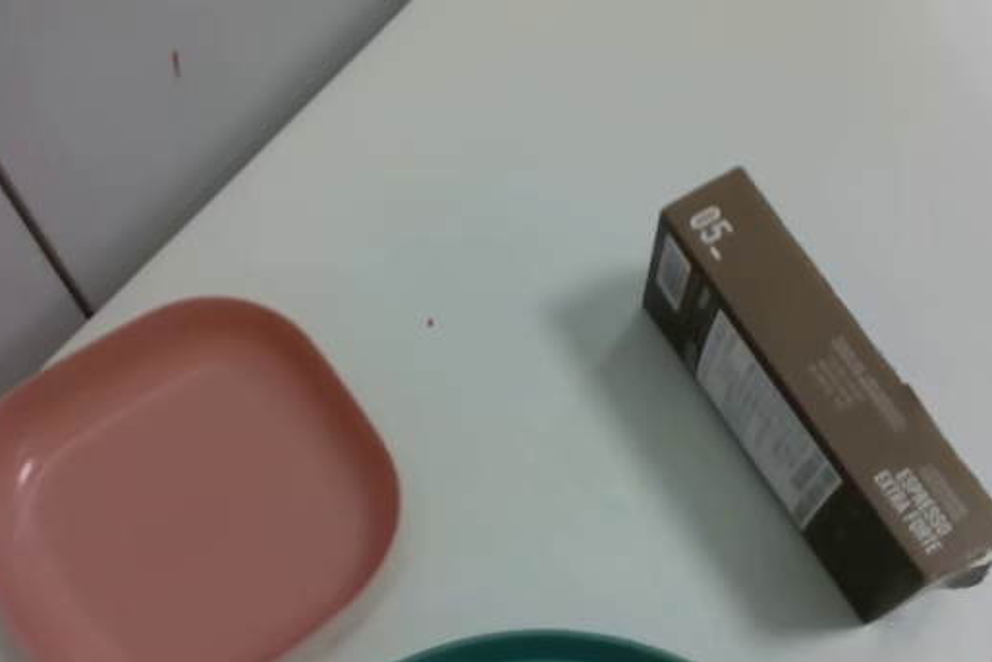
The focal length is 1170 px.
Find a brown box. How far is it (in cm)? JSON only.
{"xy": [896, 516], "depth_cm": 35.5}
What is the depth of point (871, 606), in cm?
38.8
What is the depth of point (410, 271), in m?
0.45
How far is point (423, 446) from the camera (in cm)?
41.6
